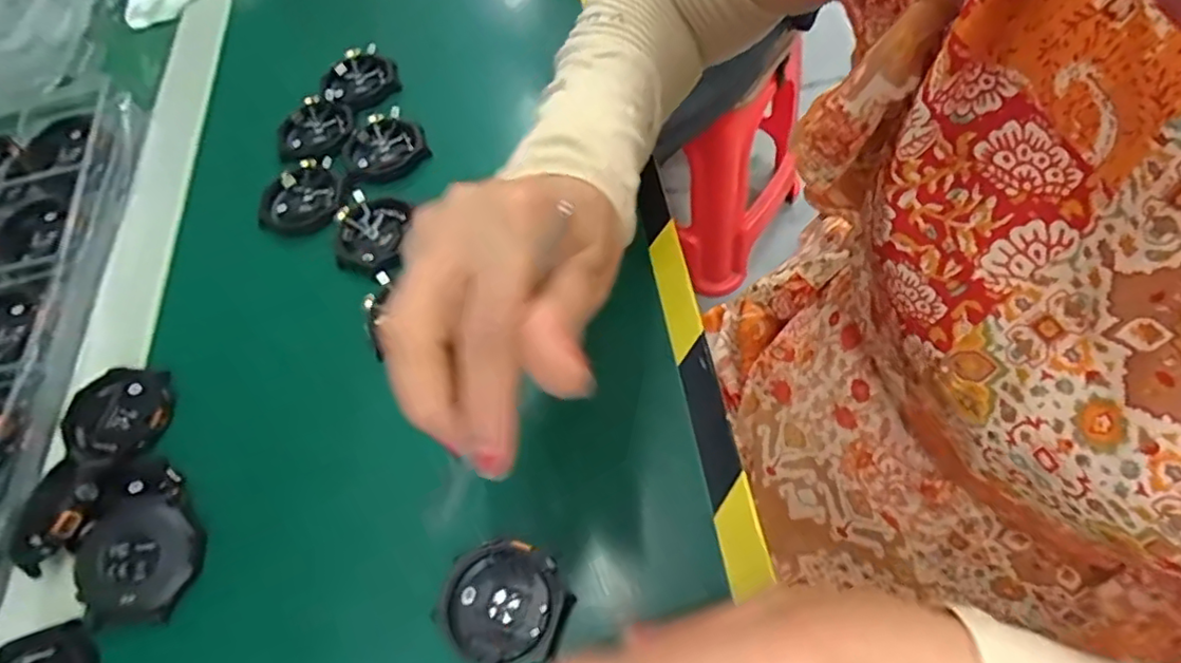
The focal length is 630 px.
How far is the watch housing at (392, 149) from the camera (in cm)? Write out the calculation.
Opposite edges: (342, 151), (431, 151)
True size: about 5.6 cm
Apparent size = 431 - 342 = 89 px
Distance from the camera = focal length * true size / apparent size = 630 * 5.6 / 89 = 39.6 cm
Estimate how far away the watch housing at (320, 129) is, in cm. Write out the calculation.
Opposite edges: (278, 128), (354, 128)
True size: about 4.9 cm
Apparent size = 354 - 278 = 76 px
Distance from the camera = focal length * true size / apparent size = 630 * 4.9 / 76 = 40.6 cm
